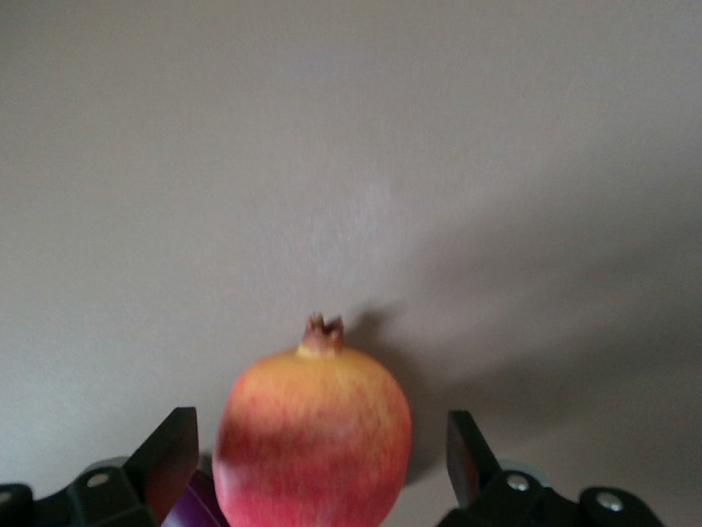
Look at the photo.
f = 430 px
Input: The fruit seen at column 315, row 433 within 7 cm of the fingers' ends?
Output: Yes
